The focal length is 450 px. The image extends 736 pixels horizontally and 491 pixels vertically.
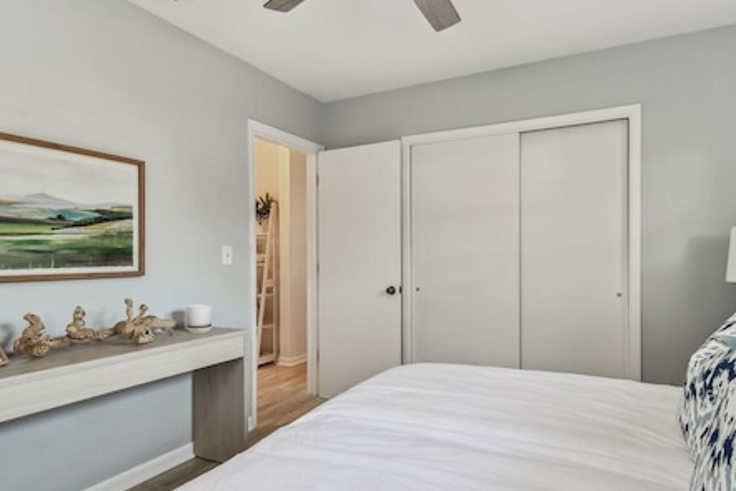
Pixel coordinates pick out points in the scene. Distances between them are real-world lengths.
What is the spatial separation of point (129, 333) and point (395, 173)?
2121 millimetres

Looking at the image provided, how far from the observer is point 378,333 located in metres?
3.50

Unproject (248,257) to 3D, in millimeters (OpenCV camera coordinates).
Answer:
(-801, 84, 3073)

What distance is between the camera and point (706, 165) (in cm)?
258

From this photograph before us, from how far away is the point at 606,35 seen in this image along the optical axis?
268 centimetres

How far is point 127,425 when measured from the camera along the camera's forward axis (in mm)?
2319

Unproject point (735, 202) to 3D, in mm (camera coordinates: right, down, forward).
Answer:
(2103, -244, 2509)

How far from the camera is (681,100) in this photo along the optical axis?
2647 mm

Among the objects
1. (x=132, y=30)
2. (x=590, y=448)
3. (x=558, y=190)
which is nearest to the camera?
(x=590, y=448)

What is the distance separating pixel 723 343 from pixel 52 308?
8.27 ft

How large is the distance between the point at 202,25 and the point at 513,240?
2360mm

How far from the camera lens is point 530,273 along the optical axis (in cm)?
307

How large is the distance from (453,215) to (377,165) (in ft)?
2.37

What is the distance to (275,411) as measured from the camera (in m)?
3.38

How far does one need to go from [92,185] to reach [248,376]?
1505mm

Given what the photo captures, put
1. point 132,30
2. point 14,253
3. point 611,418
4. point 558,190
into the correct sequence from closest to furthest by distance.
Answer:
point 611,418, point 14,253, point 132,30, point 558,190

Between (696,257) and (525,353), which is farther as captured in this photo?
(525,353)

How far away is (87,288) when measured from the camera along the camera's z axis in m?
2.18

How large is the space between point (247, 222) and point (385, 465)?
7.43 ft

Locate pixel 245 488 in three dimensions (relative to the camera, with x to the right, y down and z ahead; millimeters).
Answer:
(-261, 525, 964)

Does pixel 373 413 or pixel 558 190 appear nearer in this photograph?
pixel 373 413

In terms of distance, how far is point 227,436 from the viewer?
2552 mm

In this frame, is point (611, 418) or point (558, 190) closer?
point (611, 418)
